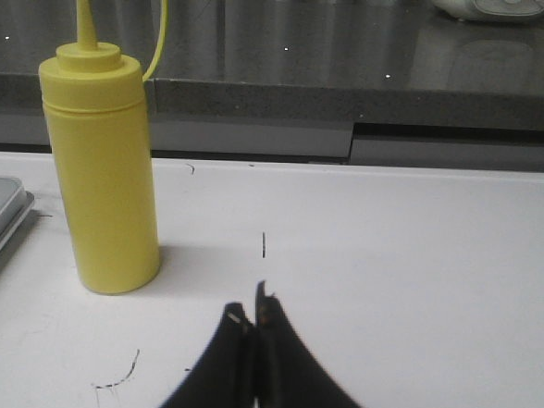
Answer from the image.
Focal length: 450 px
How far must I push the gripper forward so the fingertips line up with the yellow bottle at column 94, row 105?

Around 173 millimetres to go.

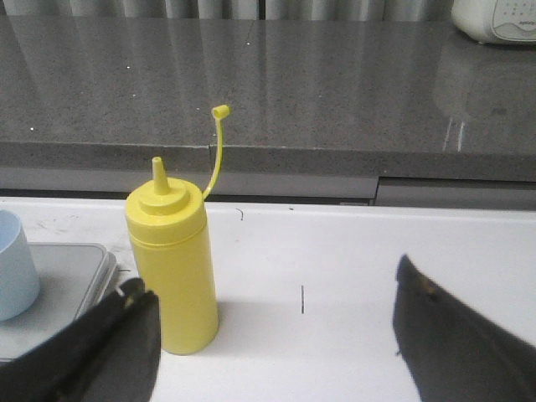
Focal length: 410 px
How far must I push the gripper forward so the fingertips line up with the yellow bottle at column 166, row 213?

Around 182 millimetres to go.

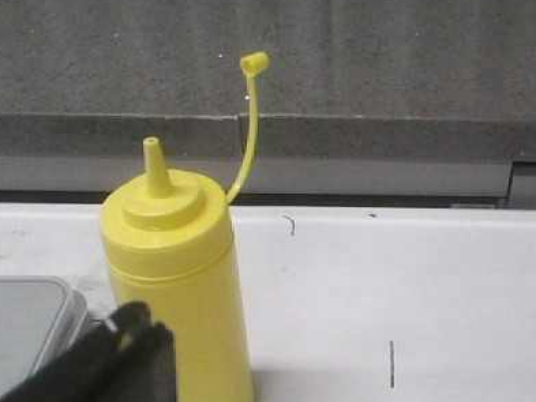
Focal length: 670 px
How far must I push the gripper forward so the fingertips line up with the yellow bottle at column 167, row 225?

Around 178 millimetres to go.

